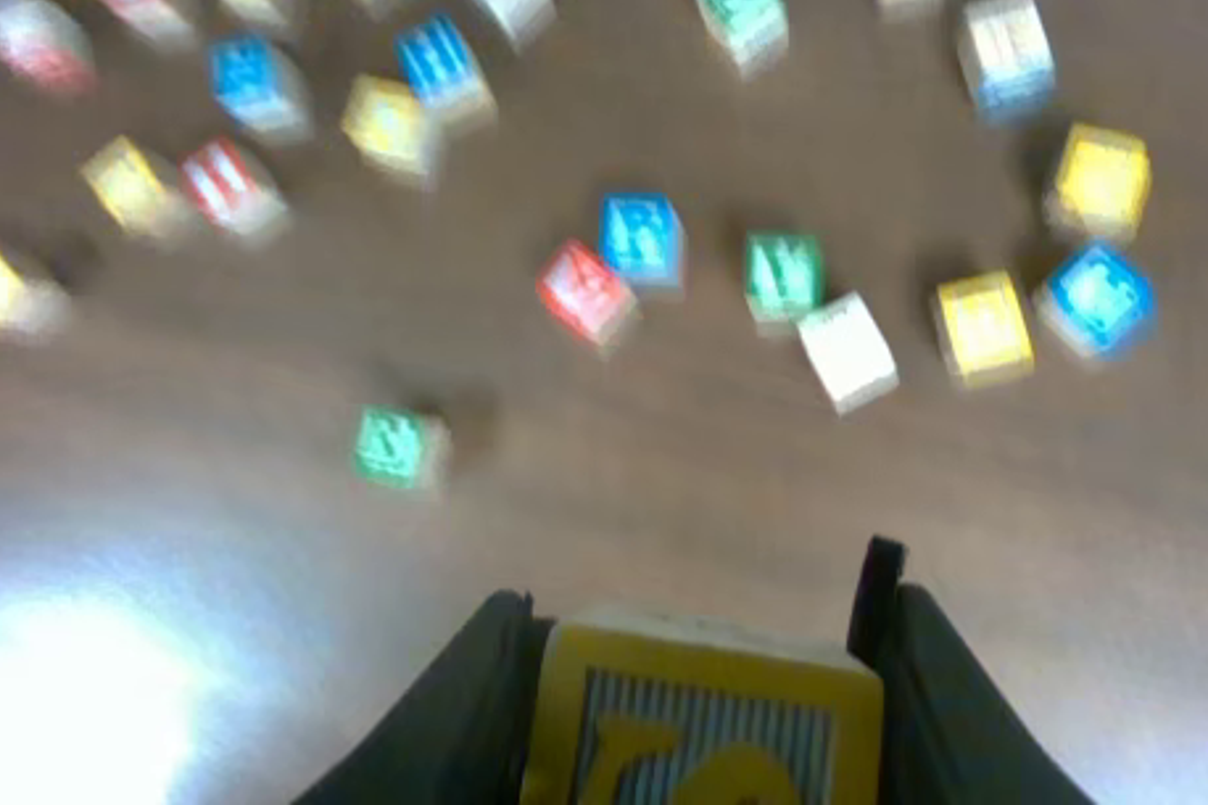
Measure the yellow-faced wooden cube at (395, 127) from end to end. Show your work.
Physical size ≈ 4.6 cm
Edge pixels: (349, 106), (436, 145)
Size in pixels = √((436 - 349)² + (145 - 106)²) = 95 px
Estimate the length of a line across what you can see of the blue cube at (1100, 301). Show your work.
Physical size ≈ 4.0 cm
Edge pixels: (1062, 340), (1133, 269)
Size in pixels = √((1133 - 1062)² + (340 - 269)²) = 100 px
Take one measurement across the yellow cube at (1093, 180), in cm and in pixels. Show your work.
Physical size ≈ 3.6 cm
Edge pixels: (1059, 172), (1146, 193)
Size in pixels = √((1146 - 1059)² + (193 - 172)²) = 89 px
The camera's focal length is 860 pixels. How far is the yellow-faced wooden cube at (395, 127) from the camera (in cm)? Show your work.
Depth = focal length × physical size / size in pixels = 860 × 4.6 / 95 = 41.6 cm
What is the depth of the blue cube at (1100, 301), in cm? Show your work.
Depth = focal length × physical size / size in pixels = 860 × 4.0 / 100 = 34.4 cm
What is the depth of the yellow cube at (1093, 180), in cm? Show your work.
Depth = focal length × physical size / size in pixels = 860 × 3.6 / 89 = 34.8 cm
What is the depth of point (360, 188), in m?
0.46
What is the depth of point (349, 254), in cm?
44.9
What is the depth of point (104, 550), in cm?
44.7
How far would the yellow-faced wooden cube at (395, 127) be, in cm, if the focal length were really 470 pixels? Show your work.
Depth = focal length × physical size / size in pixels = 470 × 4.6 / 95 = 22.8 cm
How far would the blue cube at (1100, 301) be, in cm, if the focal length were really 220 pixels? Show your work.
Depth = focal length × physical size / size in pixels = 220 × 4.0 / 100 = 8.8 cm
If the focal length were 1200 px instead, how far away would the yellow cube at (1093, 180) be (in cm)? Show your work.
Depth = focal length × physical size / size in pixels = 1200 × 3.6 / 89 = 48.5 cm
